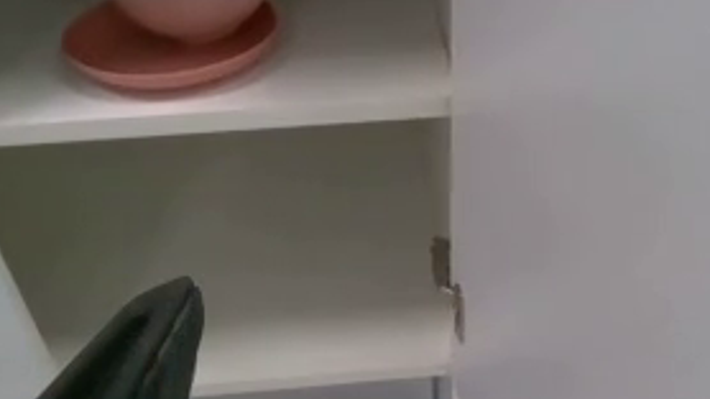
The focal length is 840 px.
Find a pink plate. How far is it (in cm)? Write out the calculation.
Position in the image: (121, 54)
Endpoints: (62, 47), (269, 47)
Apparent size = 269 - 62 = 207 px
True size ≈ 16.6 cm
Depth = focal length * true size / apparent size = 840 * 16.6 / 207 = 67.4 cm
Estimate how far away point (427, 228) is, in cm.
95.7
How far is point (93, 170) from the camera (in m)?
1.03
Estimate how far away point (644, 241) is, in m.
0.35
